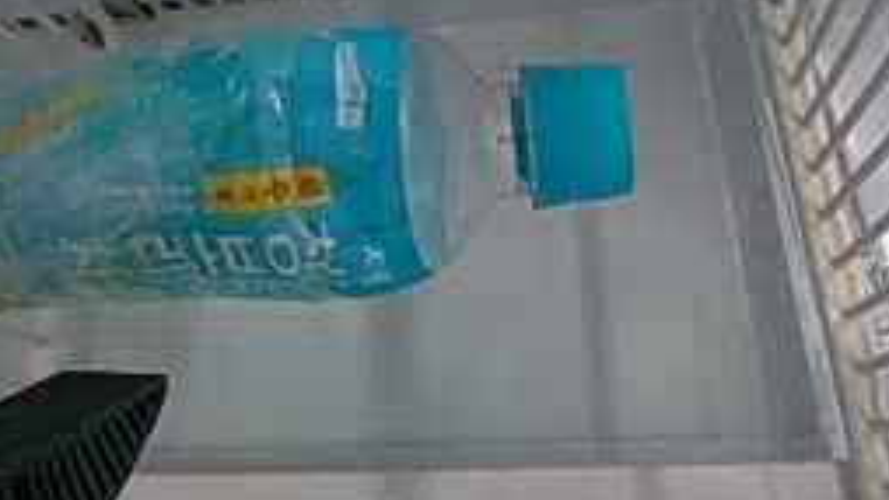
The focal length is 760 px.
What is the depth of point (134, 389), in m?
0.153
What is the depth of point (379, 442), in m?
0.282
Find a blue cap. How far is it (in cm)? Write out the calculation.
Pixel: (572, 117)
Endpoints: (570, 68), (578, 201)
Size in the image = sqrt((578 - 570)**2 + (201 - 68)**2) = 133 px
Actual size ~ 2.7 cm
Distance from the camera = focal length * actual size / size in the image = 760 * 2.7 / 133 = 15.4 cm
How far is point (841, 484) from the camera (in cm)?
23.2
